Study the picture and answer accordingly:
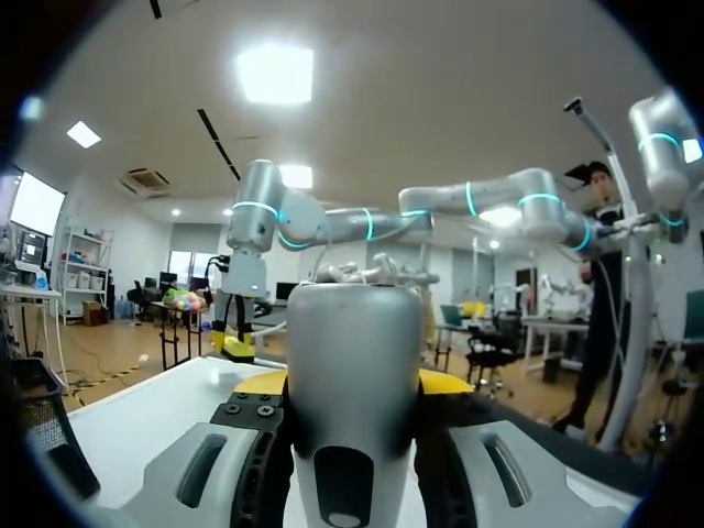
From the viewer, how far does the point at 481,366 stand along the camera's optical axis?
190.1cm

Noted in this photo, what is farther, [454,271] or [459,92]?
[454,271]

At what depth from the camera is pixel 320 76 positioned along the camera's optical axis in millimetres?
1393

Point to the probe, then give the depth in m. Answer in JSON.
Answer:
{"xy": [354, 364], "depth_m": 0.069}

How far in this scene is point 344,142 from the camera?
2336mm

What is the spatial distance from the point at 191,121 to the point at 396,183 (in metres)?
2.840

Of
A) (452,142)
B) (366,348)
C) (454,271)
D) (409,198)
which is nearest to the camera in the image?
(366,348)

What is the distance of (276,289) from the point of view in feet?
15.213

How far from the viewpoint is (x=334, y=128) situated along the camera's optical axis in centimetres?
209.0

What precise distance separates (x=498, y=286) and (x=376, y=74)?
4933mm

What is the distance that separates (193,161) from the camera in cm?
238.2

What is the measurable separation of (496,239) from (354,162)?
4059 millimetres

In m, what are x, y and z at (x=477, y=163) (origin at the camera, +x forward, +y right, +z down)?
(2.366, 1.480, -1.342)

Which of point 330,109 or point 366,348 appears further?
point 330,109

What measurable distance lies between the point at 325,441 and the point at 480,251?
18.105ft

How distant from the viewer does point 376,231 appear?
642mm

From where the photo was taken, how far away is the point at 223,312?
1.297 feet

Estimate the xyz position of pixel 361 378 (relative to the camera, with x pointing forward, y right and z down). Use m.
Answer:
(0.068, 0.001, 0.034)
